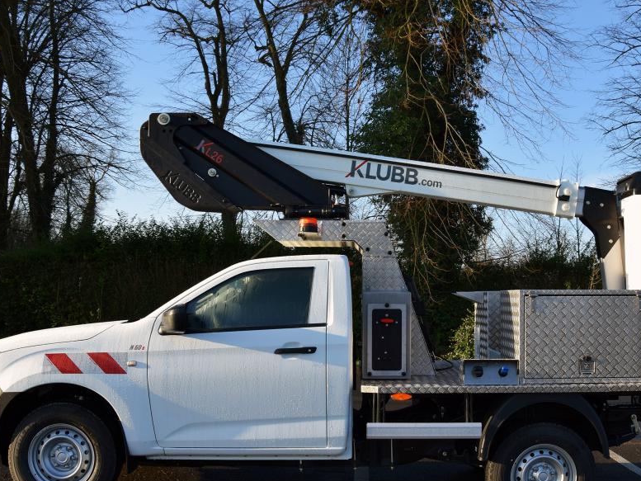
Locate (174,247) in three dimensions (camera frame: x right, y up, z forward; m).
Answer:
(-3.61, -0.17, 18.60)

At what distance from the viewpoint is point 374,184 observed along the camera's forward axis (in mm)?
6659

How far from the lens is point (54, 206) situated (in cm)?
2299

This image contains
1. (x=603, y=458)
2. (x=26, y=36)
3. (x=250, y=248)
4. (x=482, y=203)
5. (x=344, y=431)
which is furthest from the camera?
(x=26, y=36)

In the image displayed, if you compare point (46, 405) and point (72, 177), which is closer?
point (46, 405)

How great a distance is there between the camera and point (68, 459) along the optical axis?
578 centimetres

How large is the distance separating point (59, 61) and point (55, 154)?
8.73 feet

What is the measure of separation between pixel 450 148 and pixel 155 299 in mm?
8157

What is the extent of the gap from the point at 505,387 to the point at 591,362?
0.73 meters

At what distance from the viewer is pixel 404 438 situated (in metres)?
5.47

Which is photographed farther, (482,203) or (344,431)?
(482,203)

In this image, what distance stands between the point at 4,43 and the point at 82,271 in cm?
645

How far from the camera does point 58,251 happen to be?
19.1 metres

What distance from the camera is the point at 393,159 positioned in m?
6.78

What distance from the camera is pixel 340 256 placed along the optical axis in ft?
19.4

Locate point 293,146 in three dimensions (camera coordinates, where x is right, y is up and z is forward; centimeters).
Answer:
(-24, 84, 666)

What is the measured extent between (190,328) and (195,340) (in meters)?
0.10

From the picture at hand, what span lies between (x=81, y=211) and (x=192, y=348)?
58.5ft

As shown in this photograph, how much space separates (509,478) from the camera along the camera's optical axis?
555 centimetres

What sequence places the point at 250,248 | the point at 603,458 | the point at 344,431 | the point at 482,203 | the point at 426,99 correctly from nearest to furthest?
the point at 344,431
the point at 482,203
the point at 603,458
the point at 426,99
the point at 250,248

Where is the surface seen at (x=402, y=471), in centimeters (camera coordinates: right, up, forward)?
(83, -232, 729)

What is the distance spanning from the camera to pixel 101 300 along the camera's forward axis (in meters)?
18.3

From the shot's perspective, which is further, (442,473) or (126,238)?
(126,238)
